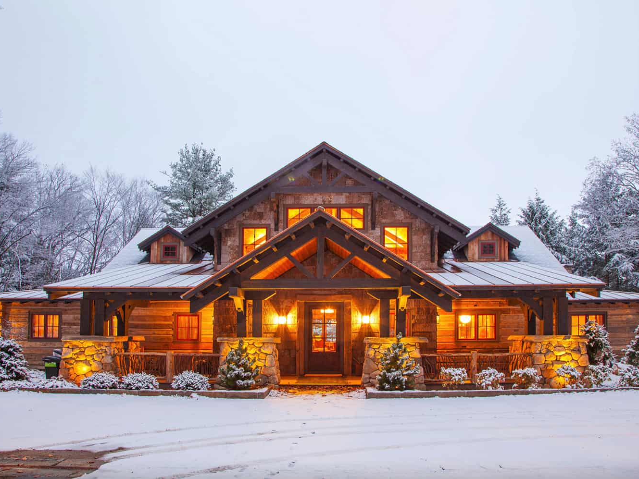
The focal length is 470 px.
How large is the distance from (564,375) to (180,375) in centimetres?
1022

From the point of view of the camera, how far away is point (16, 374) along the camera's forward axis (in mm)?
13202

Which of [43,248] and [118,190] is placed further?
[118,190]

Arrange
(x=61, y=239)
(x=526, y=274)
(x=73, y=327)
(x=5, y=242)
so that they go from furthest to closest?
1. (x=61, y=239)
2. (x=5, y=242)
3. (x=73, y=327)
4. (x=526, y=274)

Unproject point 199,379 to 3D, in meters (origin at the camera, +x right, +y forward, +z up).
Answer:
(-3.14, 12.41, -3.67)

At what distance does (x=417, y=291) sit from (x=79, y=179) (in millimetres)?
33661

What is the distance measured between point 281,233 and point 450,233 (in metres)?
6.50

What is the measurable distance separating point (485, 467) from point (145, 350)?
13715 mm

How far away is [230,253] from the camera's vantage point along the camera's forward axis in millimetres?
16240

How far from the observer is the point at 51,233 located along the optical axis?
28613 mm

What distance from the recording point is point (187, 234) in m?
16.3

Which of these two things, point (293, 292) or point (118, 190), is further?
point (118, 190)

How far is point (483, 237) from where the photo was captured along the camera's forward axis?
18.2m

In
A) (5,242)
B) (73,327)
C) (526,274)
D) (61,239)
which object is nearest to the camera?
(526,274)

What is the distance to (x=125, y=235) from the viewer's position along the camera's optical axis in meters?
35.7

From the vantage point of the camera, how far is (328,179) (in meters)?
16.5

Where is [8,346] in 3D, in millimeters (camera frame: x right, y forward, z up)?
(-8731, 13354, -3008)

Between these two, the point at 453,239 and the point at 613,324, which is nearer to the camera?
the point at 453,239

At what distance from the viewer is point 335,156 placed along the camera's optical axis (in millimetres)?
16057

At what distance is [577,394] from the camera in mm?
11909

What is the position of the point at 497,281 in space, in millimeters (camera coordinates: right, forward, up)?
(5199, 13737, -1221)

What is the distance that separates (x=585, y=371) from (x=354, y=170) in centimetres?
910

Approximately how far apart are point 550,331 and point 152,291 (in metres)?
11.6
